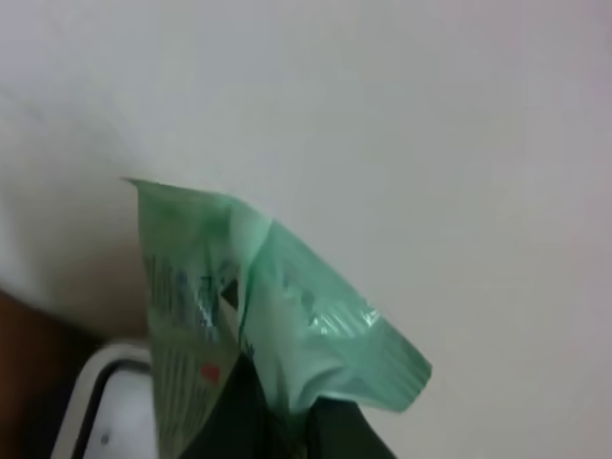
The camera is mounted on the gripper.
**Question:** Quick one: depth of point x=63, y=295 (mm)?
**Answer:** Roughly 276mm

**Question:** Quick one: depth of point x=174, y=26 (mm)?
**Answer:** Roughly 170mm

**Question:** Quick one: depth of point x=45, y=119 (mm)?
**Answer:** Roughly 194mm

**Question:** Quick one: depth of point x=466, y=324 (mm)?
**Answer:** Roughly 290mm

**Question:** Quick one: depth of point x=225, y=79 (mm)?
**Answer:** Roughly 185mm

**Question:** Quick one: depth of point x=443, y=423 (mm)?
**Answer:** Roughly 369mm

